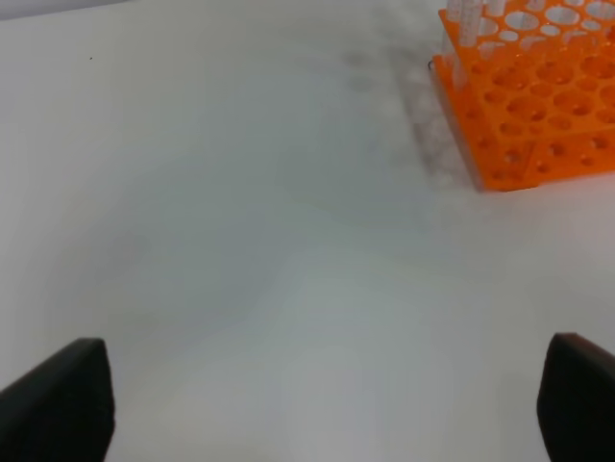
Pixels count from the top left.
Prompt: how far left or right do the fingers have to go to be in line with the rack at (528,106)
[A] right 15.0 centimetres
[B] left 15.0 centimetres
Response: [A]

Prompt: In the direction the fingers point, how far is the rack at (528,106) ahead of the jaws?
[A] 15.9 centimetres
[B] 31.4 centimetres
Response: [B]

